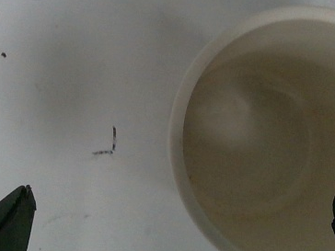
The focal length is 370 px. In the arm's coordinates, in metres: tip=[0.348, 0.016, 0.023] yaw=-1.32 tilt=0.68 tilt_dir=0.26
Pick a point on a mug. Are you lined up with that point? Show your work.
Mug: at (303, 145)
Spot straight below the gripper: (169, 186)
Error right in the image ~ 0.079 m
Error up in the image ~ 0.019 m
Image right, in the arm's axes = (cos(yaw), sin(yaw)) = (cos(-1.32), sin(-1.32)) = (0.248, -0.969)
Image up, in the arm's axes = (-sin(yaw), cos(yaw)) = (0.969, 0.248)
Move = error right * image right + error up * image up = 0.079 * (0.248, -0.969) + 0.019 * (0.969, 0.248) = (0.038, -0.072) m
New position = tip + move = (0.348, 0.016) + (0.038, -0.072) = (0.386, -0.056) m
Length of the move = sqrt(0.038**2 + (-0.072)**2) = 0.081 m
Lined up (within 0.02 m)? 0.081 >= 0.02, so no
